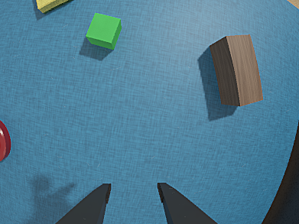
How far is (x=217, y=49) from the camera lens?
252 millimetres

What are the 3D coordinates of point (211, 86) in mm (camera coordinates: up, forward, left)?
(42, 283, -106)

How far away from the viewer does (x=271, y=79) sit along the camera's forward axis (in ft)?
0.977

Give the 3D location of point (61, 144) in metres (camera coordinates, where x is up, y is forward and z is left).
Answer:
(-0.057, 0.264, 0.147)

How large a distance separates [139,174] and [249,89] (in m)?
0.222

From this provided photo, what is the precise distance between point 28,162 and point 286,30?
2.060 feet

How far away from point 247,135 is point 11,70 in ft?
1.515

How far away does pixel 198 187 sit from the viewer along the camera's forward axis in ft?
0.987

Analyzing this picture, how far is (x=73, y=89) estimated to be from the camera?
10.15 inches

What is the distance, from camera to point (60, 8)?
23.9 cm

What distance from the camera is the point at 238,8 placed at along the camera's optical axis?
0.275m

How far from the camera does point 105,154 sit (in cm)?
27.5

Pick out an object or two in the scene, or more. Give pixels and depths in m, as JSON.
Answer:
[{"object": "cube", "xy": [104, 31], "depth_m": 0.217}, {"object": "block", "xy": [236, 70], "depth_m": 0.224}]

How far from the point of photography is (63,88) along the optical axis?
0.839ft
